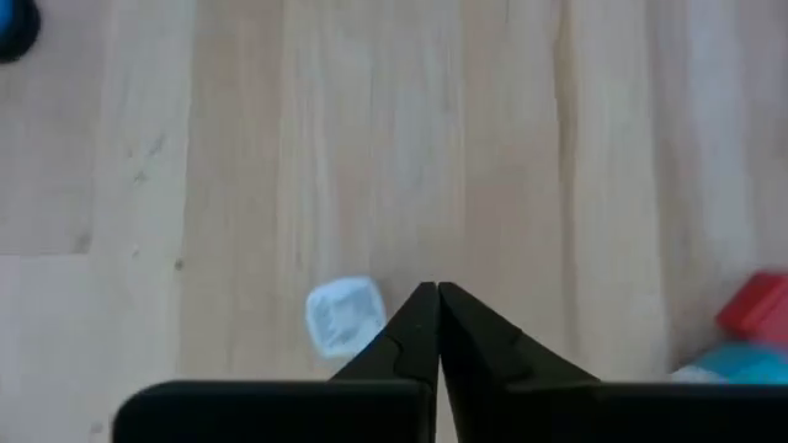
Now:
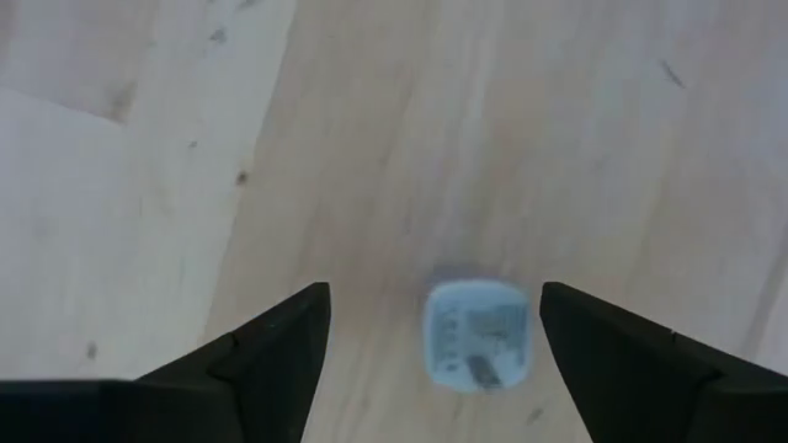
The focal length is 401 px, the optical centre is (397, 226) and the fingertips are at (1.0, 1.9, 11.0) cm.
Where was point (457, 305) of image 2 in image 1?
[324, 299]
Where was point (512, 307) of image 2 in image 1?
[361, 289]
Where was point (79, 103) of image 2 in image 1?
[54, 249]
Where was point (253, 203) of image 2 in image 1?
[190, 278]
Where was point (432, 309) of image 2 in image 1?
[310, 307]
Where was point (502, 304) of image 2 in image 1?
[354, 289]
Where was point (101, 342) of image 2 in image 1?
[103, 419]
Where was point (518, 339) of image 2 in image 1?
[371, 308]
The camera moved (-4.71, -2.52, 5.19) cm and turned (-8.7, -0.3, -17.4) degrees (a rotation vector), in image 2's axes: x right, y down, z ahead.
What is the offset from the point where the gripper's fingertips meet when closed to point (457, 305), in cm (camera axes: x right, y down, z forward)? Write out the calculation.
Match in image 1: (324, 299)
Lens distortion: small
Corrected for the turn = (324, 299) rotated by (8.7, 0.3, 17.4) degrees = (318, 214)
Shift in x = 318 - 457 = -139 px
Pixels from centre = 318 - 397 = -79 px
Depth = (focal length * move right - pixels from centre * move ahead) / shift = (401 * (-4.71) - (-79) * 5.19) / (-139) = (-1888.71 - (-410.01)) / (-139) = -1478.7 / (-139) = 10.6 cm
Right of the camera = (x - centre x) * depth / focal length = (457 - 397) * 10.6 / 401 = 1.6 cm
Down from the camera = (y - centre y) * depth / focal length = (305 - 226) * 10.6 / 401 = 2.1 cm
From the fingertips = (right, down, depth) - fingertips = (1.6, 2.1, 10.6) - (1.0, 1.9, 11.0) = (0.6, 0.2, -0.4) cm
If I closed now, would that point be between the fingertips? yes
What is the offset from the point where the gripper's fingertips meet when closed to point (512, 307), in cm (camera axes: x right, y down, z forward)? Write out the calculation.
Match in image 1: (361, 289)
Lens distortion: small
Corrected for the turn = (361, 289) rotated by (8.7, 0.3, 17.4) degrees = (356, 215)
Shift in x = 356 - 512 = -156 px
Pixels from centre = 356 - 397 = -41 px
Depth = (focal length * move right - pixels from centre * move ahead) / shift = (401 * (-4.71) - (-41) * 5.19) / (-156) = (-1888.71 - (-212.79)) / (-156) = -1675.92 / (-156) = 10.7 cm
Right of the camera = (x - centre x) * depth / focal length = (512 - 397) * 10.7 / 401 = 3.1 cm
Down from the camera = (y - centre y) * depth / focal length = (307 - 226) * 10.7 / 401 = 2.2 cm
From the fingertips = (right, down, depth) - fingertips = (3.1, 2.2, 10.7) - (1.0, 1.9, 11.0) = (2.1, 0.3, -0.3) cm
If I closed now, would that point be between the fingertips? maybe
